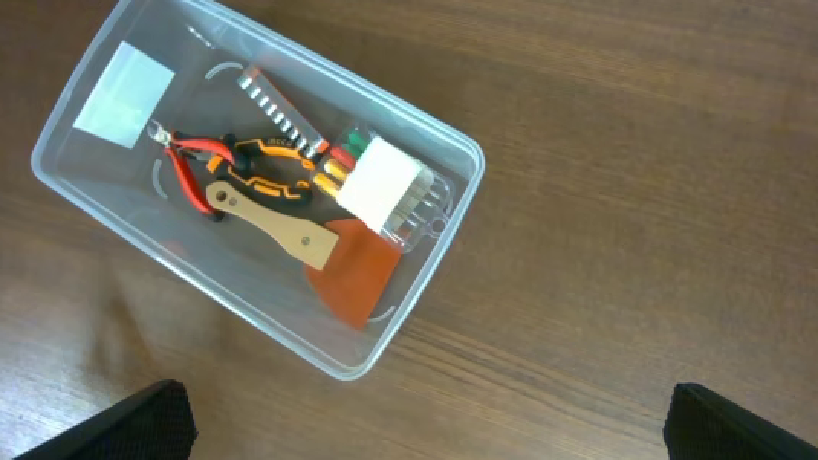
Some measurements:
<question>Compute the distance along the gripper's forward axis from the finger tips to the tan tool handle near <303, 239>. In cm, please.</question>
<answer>31.1 cm</answer>
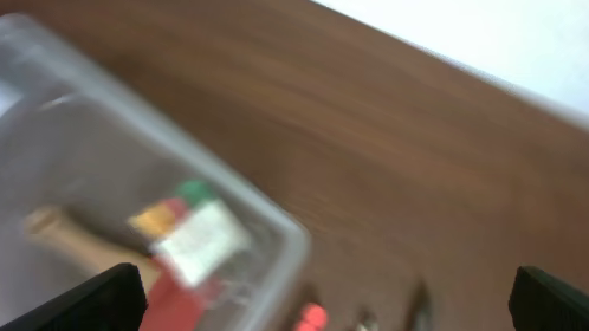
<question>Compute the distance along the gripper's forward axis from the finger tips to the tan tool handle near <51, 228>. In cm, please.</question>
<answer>22.0 cm</answer>
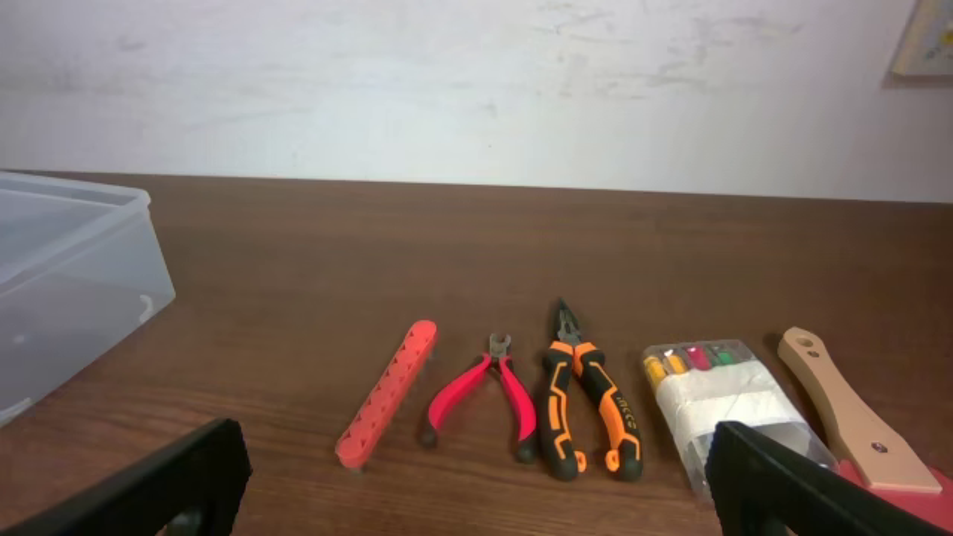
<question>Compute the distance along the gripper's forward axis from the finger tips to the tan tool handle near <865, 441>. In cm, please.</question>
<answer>13.3 cm</answer>
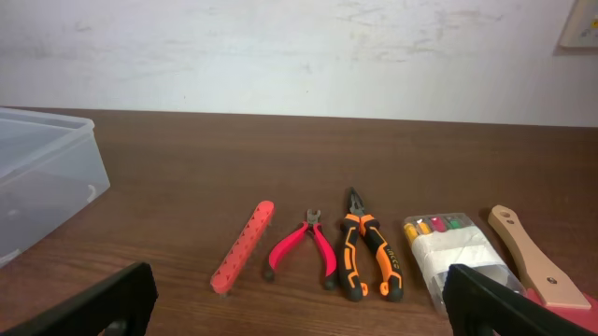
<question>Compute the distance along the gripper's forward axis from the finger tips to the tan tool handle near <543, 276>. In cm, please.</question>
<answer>13.3 cm</answer>
